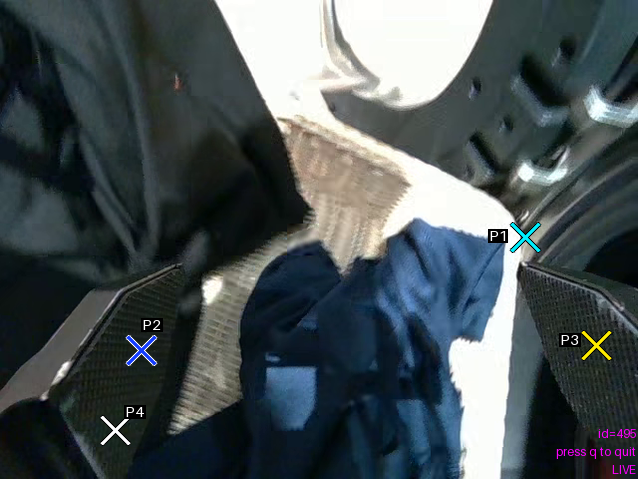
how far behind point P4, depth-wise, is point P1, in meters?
0.170 metres.

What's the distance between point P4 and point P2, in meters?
0.015 metres.

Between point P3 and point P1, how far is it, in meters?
0.185 metres.

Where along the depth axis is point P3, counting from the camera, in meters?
0.076 metres.

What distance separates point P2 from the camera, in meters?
0.082 metres.

